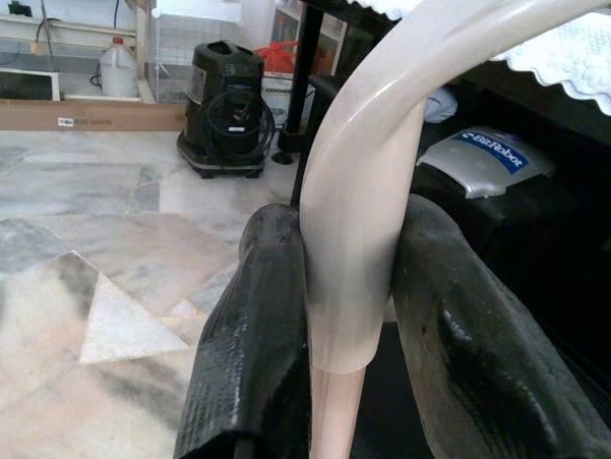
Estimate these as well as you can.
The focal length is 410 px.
### Could you check which is nearer to the camera, pixel (165, 290) or pixel (325, 330)?
pixel (325, 330)

### What's the range from the camera to pixel (226, 235)? Use mm. Digits only.
1240

### Farther one, pixel (78, 243) or pixel (403, 131)?
pixel (78, 243)

### Estimate the extra distance from the camera to pixel (532, 99) compared with pixel (326, 204). Use mm. Digits only.
654

